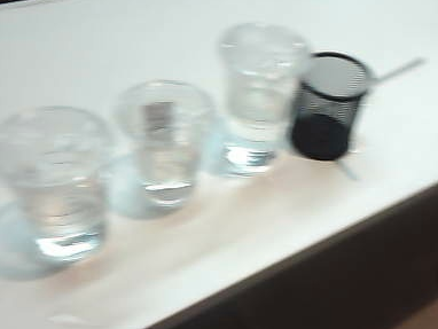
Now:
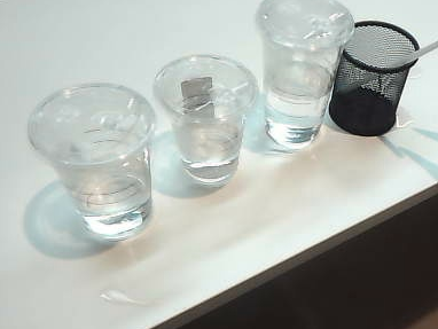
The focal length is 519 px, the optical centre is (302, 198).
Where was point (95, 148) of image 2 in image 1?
[51, 170]
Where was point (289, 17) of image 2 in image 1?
[247, 47]
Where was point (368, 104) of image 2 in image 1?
[325, 130]
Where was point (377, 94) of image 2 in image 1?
[334, 120]
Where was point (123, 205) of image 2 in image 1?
[77, 227]
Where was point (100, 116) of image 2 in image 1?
[57, 138]
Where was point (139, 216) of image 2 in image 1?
[93, 237]
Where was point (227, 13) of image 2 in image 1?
[189, 38]
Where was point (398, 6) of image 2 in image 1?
[354, 36]
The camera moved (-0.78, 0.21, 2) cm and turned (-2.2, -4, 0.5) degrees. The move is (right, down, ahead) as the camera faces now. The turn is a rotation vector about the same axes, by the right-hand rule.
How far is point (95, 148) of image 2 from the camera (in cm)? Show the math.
Match in image 1: (51, 170)
Lens distortion: small
With the camera's turn undone = (51, 170) rotated by (2.2, 4, -0.5) degrees = (93, 153)
Shift in y = 153 - 148 = 5 px, too small to triangulate
Depth: about 41.0 cm
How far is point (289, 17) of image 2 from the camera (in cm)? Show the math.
Match in image 1: (247, 47)
Lens distortion: small
With the camera's turn undone = (247, 47) rotated by (2.2, 4, -0.5) degrees = (282, 26)
Shift in y = 26 - 17 = 9 px, too small to triangulate
Depth: about 49.9 cm
